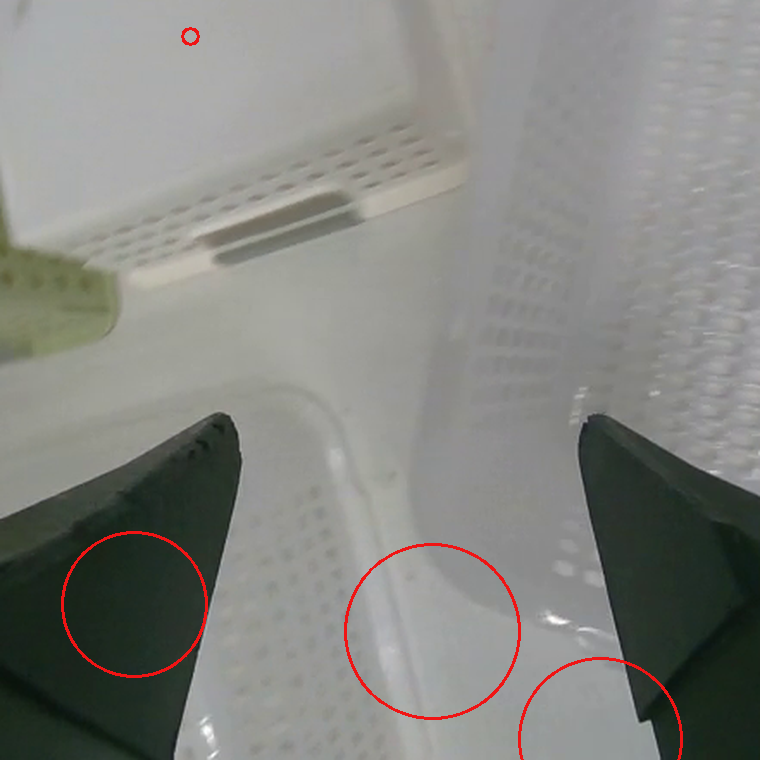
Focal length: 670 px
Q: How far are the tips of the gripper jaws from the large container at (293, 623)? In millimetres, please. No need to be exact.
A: 242 mm
